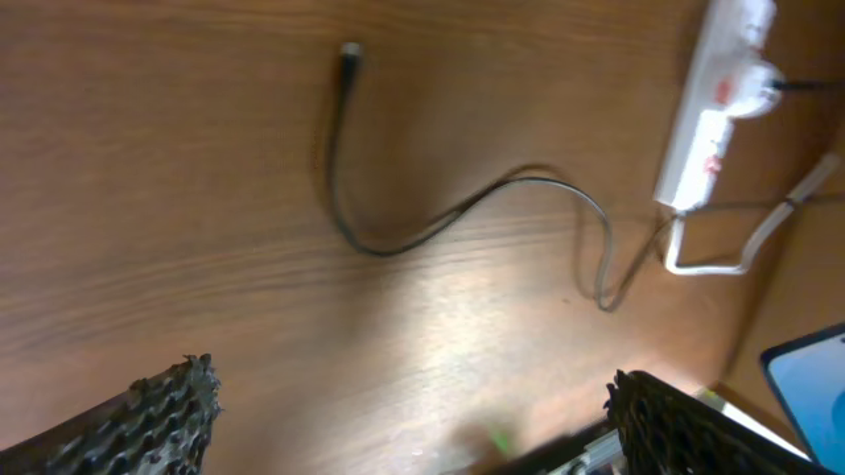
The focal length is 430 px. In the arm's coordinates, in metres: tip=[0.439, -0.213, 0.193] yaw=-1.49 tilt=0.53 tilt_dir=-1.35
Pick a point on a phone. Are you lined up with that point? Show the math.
Phone: at (806, 362)
Where the gripper would land: (253, 183)
Offset right in the picture ≈ 0.218 m
Offset up in the picture ≈ -0.071 m
Picture right, in the arm's axes = (cos(yaw), sin(yaw)) = (cos(-1.49), sin(-1.49)) = (0.081, -0.997)
Picture up, in the arm's axes = (-sin(yaw), cos(yaw)) = (0.997, 0.081)
Move = offset right * picture right + offset up * picture up = 0.218 * (0.081, -0.997) + (-0.071) * (0.997, 0.081) = (-0.053, -0.223) m
Goal = tip + move = (0.439, -0.213) + (-0.053, -0.223) = (0.386, -0.436) m
Length of the move = sqrt((-0.053)^2 + (-0.223)^2) = 0.229 m
Lined up (within 0.02 m)? 0.229 >= 0.02, so no
